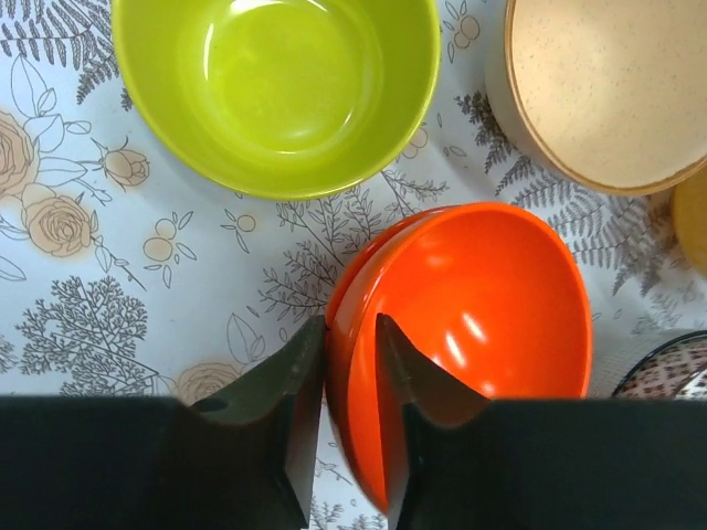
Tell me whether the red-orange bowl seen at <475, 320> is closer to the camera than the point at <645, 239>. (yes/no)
Yes.

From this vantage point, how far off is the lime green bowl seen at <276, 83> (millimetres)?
192

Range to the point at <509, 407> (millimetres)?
35

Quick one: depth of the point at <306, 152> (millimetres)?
195

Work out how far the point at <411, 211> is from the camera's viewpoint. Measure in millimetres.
217

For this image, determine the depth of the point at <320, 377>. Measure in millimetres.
134

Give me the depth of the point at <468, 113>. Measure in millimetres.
217

